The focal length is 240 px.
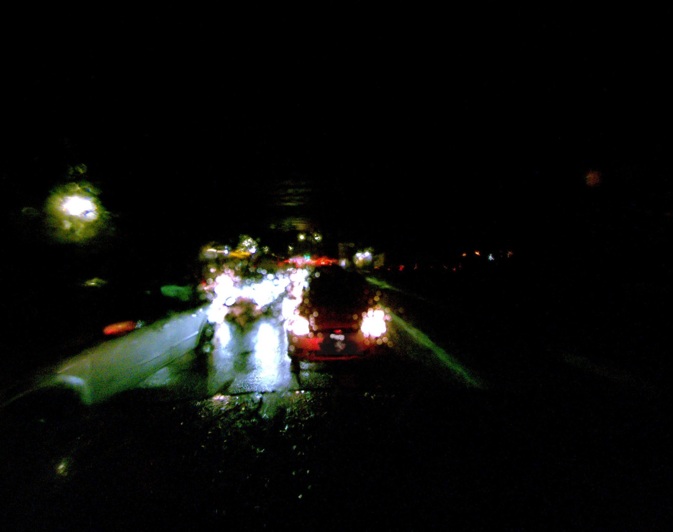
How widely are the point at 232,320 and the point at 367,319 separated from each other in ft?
19.1

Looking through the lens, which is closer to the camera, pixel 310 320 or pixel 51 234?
pixel 310 320

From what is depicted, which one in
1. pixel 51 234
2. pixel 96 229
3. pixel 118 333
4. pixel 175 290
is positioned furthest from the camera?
pixel 96 229

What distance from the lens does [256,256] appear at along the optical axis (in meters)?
17.2

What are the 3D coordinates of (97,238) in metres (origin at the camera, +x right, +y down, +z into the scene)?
(-12.08, -1.51, 11.87)

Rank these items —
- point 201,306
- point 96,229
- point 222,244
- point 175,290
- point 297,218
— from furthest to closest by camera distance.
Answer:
point 222,244 → point 297,218 → point 96,229 → point 201,306 → point 175,290

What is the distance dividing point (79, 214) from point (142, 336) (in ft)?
42.7

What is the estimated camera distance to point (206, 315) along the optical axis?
4.38m

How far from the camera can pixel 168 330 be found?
3329mm

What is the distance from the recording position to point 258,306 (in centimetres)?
827

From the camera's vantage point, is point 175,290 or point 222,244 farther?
point 222,244

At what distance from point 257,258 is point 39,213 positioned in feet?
32.9

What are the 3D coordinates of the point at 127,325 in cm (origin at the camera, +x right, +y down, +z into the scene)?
(-235, 64, 265)

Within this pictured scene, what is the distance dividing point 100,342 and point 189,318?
4.91ft

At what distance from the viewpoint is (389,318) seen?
704 centimetres

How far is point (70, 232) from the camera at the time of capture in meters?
10.6

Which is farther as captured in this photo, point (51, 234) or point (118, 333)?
point (51, 234)

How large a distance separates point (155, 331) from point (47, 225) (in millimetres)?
11914

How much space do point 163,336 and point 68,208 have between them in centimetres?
1279

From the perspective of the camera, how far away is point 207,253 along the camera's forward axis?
2216 centimetres

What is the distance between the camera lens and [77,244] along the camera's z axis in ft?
35.9

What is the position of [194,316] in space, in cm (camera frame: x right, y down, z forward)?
(-244, 81, 402)

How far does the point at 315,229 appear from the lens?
22.4 meters
